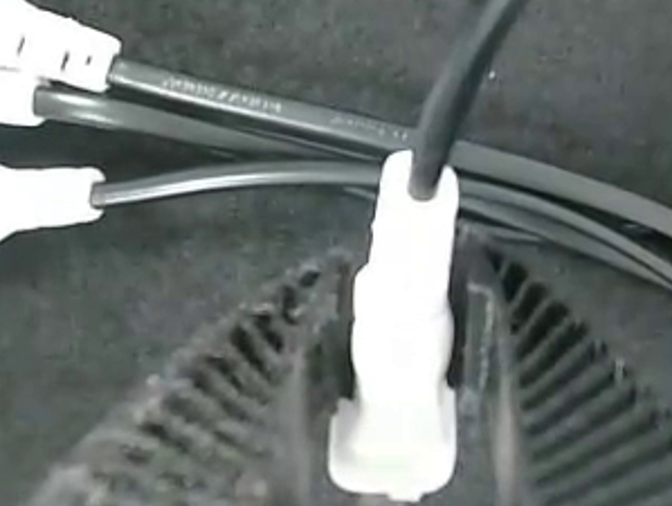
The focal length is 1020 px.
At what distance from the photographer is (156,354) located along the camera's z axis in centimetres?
19.7

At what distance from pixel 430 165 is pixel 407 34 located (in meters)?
0.080

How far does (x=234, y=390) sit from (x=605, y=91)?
0.107 meters

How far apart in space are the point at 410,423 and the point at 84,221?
0.094 m

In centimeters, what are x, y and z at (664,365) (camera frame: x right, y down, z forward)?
(5.9, 2.1, 18.3)

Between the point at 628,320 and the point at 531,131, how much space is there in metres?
0.039

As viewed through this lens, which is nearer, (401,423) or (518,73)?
(401,423)

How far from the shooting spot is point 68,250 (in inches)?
7.83

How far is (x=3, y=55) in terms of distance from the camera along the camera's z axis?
0.568ft

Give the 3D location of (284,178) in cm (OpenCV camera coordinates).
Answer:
(-0.9, -1.3, 17.5)

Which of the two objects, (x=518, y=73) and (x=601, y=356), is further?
(x=518, y=73)

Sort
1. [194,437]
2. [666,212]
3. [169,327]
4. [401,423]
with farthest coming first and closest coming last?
1. [169,327]
2. [666,212]
3. [401,423]
4. [194,437]

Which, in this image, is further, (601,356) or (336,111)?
(336,111)

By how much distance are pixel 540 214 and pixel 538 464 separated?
0.289 ft

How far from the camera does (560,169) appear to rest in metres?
0.170

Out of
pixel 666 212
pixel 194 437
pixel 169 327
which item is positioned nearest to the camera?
pixel 194 437

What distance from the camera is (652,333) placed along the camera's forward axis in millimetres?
183

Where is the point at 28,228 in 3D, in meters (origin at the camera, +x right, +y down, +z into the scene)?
(-0.052, -0.005, 0.185)

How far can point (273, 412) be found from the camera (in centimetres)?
10.2

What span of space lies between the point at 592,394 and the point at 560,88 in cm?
9.4

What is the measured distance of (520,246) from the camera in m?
0.185

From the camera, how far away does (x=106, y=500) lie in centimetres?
9.4

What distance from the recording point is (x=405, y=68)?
0.188 m
